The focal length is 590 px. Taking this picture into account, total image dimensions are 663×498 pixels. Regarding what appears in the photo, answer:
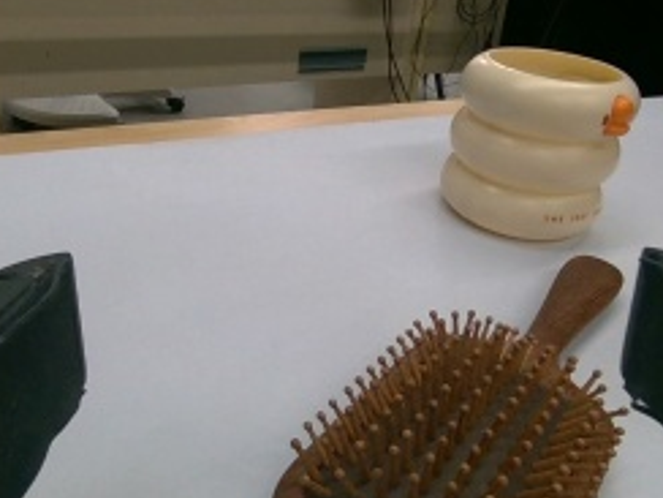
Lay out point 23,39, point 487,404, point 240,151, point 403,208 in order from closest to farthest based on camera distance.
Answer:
point 487,404 → point 403,208 → point 240,151 → point 23,39

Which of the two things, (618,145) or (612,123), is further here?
(618,145)

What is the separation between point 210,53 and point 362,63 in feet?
1.51

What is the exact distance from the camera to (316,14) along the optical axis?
5.121 ft

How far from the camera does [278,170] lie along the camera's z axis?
432mm

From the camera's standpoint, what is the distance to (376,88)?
1.78 meters

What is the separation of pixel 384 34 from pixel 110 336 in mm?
1588

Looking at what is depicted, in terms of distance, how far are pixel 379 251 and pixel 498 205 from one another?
0.08 m

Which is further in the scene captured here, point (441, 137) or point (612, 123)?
point (441, 137)

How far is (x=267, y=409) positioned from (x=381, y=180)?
0.779 ft

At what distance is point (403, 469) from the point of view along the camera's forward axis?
182 millimetres

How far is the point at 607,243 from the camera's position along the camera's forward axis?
388mm

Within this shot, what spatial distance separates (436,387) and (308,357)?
7.0 cm

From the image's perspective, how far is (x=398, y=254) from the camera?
1.141ft

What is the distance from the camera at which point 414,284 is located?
12.75 inches

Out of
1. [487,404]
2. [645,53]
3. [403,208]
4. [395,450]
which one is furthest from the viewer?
[645,53]

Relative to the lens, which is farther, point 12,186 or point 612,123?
point 12,186

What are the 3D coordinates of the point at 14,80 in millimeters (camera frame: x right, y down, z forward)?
(-737, -393, 1316)

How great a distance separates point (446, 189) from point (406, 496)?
0.25 meters

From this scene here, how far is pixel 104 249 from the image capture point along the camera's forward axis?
0.32 metres

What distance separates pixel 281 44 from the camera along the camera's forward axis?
156.5 cm

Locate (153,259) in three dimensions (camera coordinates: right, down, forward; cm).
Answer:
(-9.7, 0.6, 31.6)

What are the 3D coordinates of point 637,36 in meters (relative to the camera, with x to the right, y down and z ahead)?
(0.787, -0.548, 1.561)
